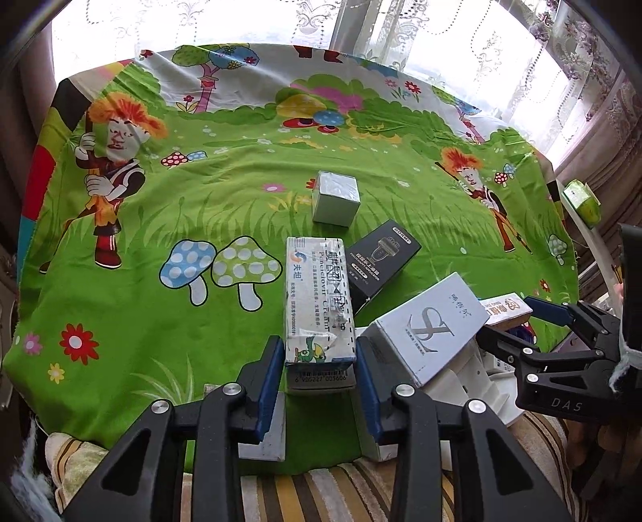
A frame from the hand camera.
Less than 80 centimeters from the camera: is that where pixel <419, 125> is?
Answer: Yep
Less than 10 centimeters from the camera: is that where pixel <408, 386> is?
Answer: Yep
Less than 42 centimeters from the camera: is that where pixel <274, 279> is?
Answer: Yep
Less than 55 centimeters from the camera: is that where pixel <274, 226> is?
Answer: Yep
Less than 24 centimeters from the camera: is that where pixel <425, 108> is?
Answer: Nope
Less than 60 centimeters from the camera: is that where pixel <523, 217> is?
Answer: Yep
